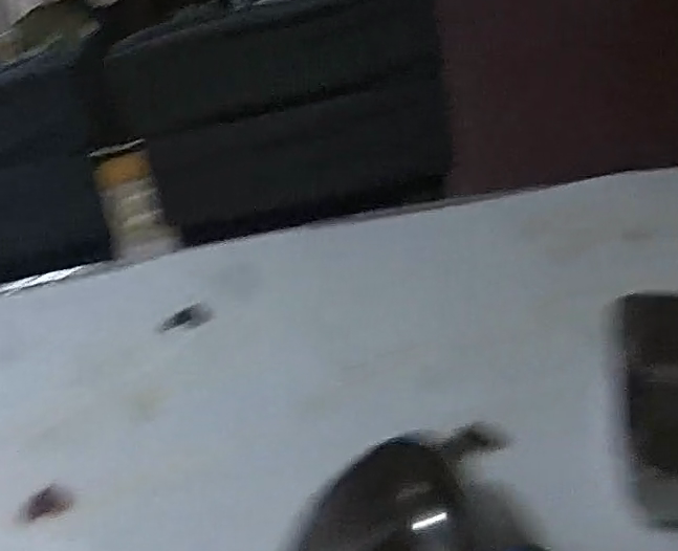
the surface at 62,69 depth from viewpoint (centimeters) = 82.7
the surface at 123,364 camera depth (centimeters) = 49.4
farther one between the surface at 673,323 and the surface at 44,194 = surface at 44,194
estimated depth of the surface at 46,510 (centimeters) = 39.1
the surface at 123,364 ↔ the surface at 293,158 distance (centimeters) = 47.5
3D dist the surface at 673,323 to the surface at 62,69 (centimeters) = 71.0
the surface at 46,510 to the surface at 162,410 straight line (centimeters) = 9.4
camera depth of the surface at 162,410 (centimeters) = 45.0
